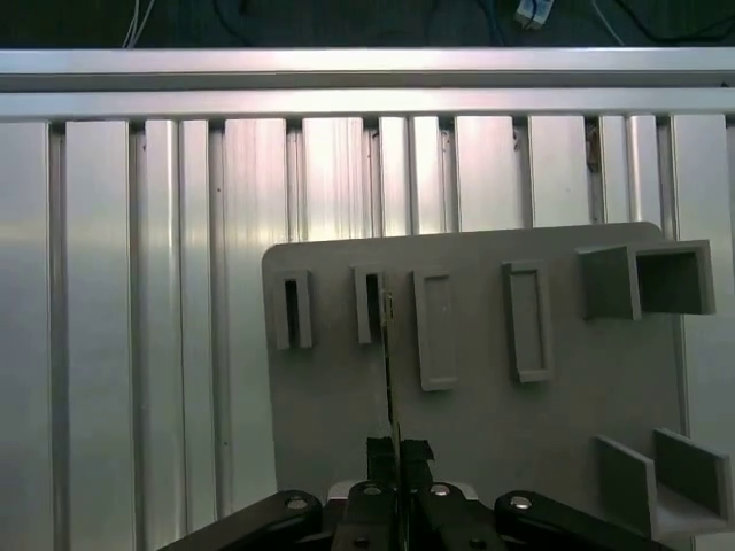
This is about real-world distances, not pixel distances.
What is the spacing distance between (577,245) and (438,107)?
101 millimetres

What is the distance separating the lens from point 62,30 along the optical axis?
105.0cm

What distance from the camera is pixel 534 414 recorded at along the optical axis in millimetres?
226

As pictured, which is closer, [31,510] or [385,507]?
[385,507]

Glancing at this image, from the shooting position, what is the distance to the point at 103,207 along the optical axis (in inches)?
9.03

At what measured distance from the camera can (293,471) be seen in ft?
0.721

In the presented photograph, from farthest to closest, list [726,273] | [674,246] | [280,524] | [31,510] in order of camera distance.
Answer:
[726,273] > [31,510] > [674,246] > [280,524]

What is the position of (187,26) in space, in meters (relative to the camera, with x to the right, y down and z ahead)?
(-0.417, -0.599, 1.056)

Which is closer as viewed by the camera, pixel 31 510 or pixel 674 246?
pixel 674 246

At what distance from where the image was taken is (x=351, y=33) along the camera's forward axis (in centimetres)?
106.8

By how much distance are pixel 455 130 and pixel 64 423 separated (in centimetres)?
24.8

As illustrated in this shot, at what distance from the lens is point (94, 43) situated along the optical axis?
1050mm

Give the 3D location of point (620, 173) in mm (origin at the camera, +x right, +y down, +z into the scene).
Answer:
(137, -58, 242)

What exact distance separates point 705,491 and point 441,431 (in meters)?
0.116

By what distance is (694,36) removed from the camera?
44.20 inches

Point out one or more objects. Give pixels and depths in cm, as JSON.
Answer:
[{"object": "ribbed aluminium table", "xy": [149, 287], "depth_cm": 22.9}, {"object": "tray", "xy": [482, 425], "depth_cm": 22.4}]

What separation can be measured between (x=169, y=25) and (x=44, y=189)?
1039 mm

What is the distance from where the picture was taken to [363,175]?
0.237m
